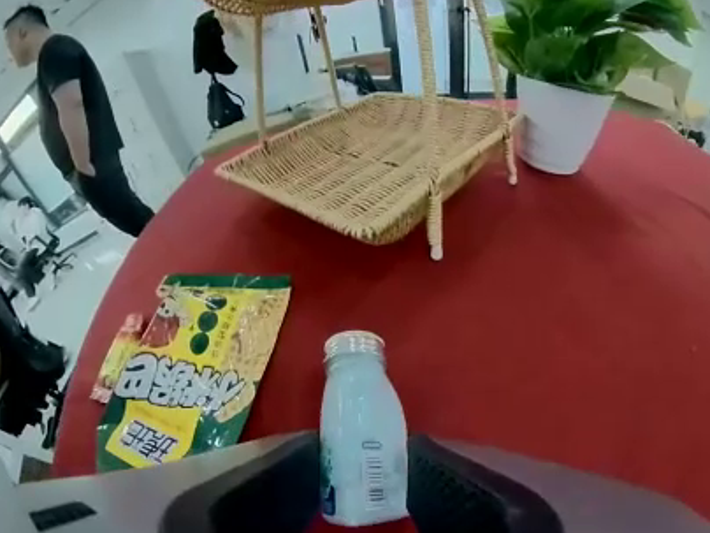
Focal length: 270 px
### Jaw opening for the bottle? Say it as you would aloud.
three centimetres

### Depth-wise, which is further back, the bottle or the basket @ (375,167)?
the basket

